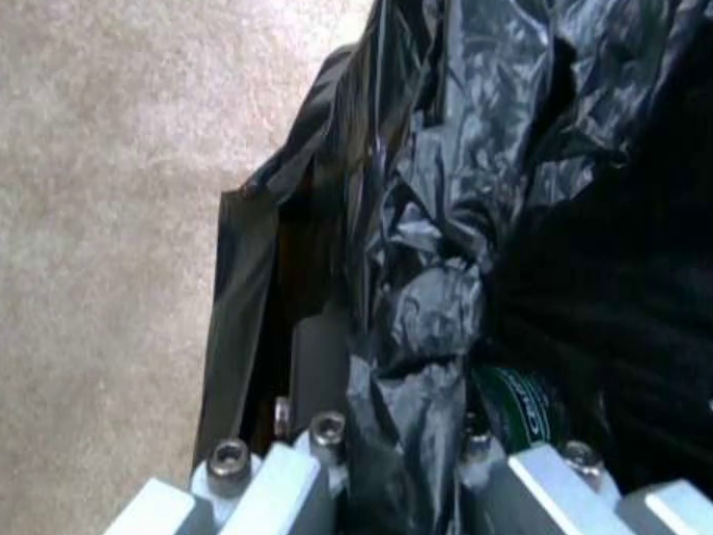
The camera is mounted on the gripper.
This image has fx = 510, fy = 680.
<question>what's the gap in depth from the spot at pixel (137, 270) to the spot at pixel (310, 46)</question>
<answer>Around 17.2 centimetres.</answer>
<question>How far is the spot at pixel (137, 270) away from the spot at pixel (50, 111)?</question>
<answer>Around 14.8 centimetres.</answer>
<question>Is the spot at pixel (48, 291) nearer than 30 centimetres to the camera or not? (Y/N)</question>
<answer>N.</answer>
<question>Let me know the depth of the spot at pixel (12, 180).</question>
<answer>Around 42.4 centimetres.</answer>
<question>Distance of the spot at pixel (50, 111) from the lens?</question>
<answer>Around 46.0 centimetres.</answer>
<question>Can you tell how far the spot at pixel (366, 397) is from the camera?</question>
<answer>Around 10.4 centimetres.</answer>
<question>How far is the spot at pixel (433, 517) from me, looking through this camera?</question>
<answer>Around 9.7 centimetres.</answer>
